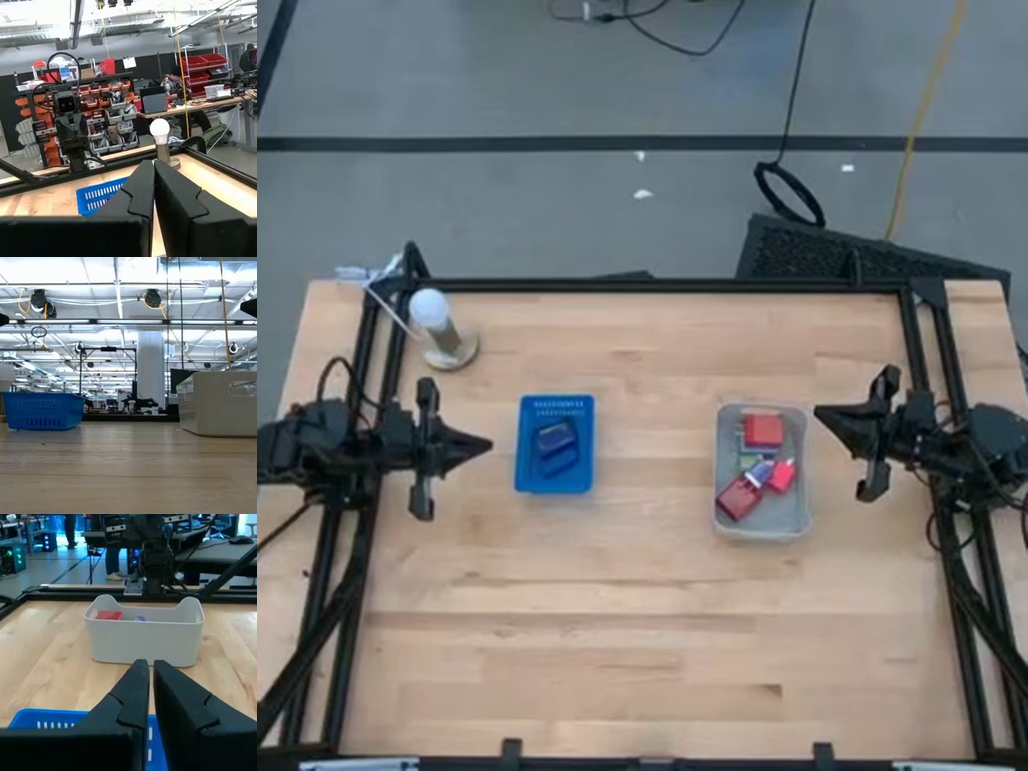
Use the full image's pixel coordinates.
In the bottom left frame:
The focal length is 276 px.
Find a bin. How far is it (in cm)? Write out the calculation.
Position in the image: (145, 629)
Edges: (87, 629), (201, 633)
Size in the image = √((201 - 87)² + (633 - 629)²) = 114 px
True size ≈ 18.1 cm
Distance = focal length · true size / size in the image = 276 · 18.1 / 114 = 43.8 cm
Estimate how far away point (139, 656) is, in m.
0.457
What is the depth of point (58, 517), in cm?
457.7
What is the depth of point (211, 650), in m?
0.519
